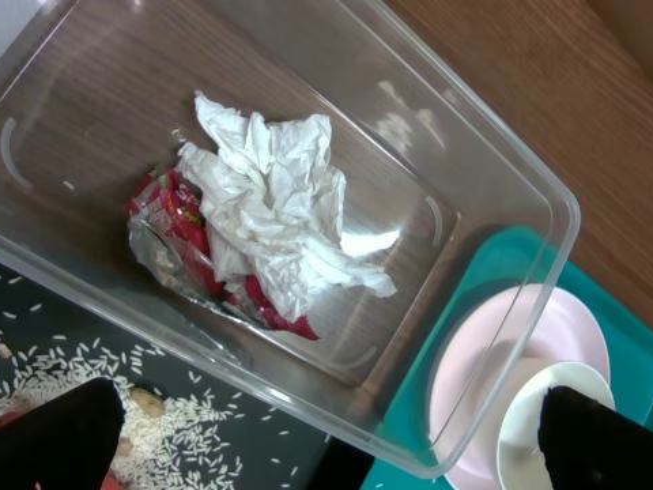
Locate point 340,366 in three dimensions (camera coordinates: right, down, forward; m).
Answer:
(0.011, 0.091, 0.328)

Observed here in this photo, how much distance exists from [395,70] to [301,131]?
0.214 ft

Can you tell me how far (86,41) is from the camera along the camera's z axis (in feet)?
0.844

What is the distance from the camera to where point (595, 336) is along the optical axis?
0.390 m

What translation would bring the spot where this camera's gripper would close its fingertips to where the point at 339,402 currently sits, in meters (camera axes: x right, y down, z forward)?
(0.009, 0.076, 0.213)

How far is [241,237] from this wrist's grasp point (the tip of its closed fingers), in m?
0.173

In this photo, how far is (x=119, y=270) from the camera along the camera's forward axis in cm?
26.7

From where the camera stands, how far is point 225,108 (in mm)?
270

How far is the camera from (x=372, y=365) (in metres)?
0.337

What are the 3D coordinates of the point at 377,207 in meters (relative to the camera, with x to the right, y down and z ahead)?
(0.038, -0.028, 0.333)

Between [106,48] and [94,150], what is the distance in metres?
0.061

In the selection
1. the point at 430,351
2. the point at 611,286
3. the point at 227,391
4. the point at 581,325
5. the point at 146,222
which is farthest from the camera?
the point at 611,286

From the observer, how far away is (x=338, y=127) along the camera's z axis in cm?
31.6

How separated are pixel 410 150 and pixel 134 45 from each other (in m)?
0.194

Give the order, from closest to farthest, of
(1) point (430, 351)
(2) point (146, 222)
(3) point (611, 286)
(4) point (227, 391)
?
1. (2) point (146, 222)
2. (4) point (227, 391)
3. (1) point (430, 351)
4. (3) point (611, 286)

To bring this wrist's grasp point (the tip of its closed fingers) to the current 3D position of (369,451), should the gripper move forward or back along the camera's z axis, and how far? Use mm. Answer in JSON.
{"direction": "forward", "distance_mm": 126}

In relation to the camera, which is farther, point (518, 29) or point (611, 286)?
point (611, 286)

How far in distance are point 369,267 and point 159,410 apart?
0.527ft

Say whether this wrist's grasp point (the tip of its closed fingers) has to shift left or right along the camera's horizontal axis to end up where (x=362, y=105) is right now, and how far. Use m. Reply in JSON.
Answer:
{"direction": "right", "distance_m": 0.025}

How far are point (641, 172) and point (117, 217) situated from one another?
1.561ft

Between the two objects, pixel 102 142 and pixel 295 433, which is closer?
pixel 102 142

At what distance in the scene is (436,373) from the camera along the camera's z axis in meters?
0.330

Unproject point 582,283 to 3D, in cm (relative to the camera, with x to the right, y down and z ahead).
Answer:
(23.4, 3.5, 39.8)

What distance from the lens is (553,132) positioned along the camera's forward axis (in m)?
0.391

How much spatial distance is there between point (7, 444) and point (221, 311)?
20.1 centimetres

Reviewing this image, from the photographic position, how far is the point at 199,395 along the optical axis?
0.946 ft

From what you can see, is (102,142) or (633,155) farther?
(633,155)
